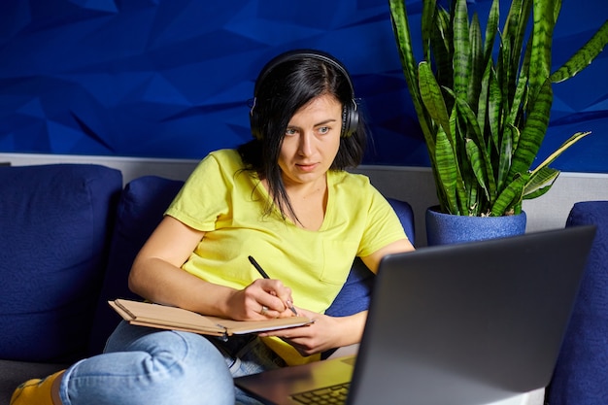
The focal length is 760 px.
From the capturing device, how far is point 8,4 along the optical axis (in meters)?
2.49

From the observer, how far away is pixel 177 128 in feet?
7.59

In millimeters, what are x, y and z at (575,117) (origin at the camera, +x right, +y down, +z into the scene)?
(678, -213, 1895)

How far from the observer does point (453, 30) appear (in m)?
1.72

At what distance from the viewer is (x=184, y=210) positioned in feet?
5.21

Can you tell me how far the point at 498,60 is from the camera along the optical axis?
1.73m

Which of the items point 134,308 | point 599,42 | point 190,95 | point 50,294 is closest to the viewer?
point 134,308

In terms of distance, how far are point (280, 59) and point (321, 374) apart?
63 centimetres

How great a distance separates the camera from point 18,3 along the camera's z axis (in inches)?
97.4

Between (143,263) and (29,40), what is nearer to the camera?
(143,263)

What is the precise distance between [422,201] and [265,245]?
2.06 ft

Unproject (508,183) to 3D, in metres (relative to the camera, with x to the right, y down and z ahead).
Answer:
(0.47, -0.04, 1.73)

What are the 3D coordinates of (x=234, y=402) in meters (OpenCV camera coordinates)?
(-0.12, 0.34, 1.28)

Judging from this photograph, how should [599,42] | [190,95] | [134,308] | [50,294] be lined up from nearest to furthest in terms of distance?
1. [134,308]
2. [599,42]
3. [50,294]
4. [190,95]

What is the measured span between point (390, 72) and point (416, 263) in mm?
1221

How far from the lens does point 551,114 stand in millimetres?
1906

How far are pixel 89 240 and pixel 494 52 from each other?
45.3 inches

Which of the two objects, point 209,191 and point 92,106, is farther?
point 92,106

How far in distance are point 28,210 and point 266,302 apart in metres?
0.96

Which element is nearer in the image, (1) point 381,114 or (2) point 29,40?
(1) point 381,114

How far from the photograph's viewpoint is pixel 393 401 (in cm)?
98

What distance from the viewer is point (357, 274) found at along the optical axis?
1.75 metres

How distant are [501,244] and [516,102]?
80 cm
